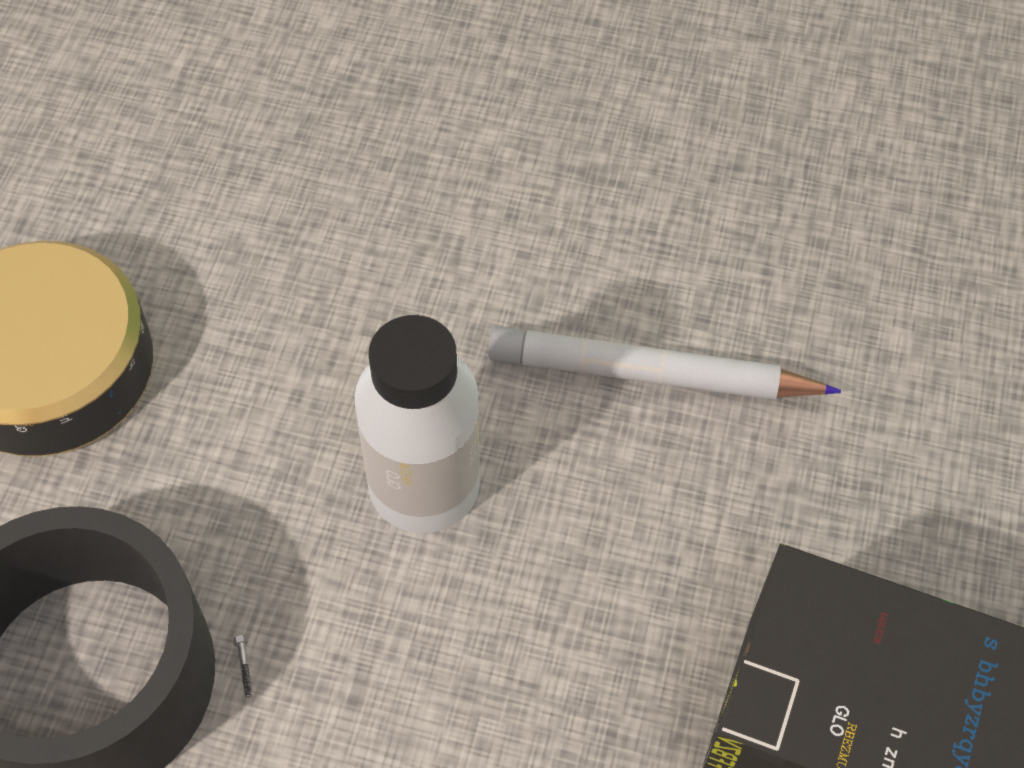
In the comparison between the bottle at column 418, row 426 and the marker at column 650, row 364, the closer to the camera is the bottle.
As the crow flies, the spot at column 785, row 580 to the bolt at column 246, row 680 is 20 cm.
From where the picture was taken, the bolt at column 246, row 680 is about 57 cm away.
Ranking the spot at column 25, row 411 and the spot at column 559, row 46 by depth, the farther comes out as the spot at column 559, row 46.
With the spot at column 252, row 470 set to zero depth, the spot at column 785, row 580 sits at -10 cm.
